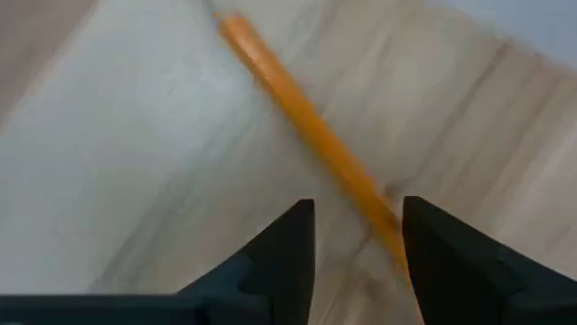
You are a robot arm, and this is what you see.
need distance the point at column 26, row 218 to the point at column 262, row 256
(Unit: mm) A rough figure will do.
79 mm

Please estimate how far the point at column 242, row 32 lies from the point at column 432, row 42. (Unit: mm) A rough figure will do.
56 mm

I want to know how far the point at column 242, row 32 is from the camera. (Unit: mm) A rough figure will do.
112 mm

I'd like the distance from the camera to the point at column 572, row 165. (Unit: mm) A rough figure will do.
120 mm

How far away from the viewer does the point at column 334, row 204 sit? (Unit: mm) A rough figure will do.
118 mm

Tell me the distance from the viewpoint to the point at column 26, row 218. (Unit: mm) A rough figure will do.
115 mm

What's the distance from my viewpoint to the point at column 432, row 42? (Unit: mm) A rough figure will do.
117 mm

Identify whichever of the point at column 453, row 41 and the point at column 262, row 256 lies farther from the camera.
the point at column 453, row 41

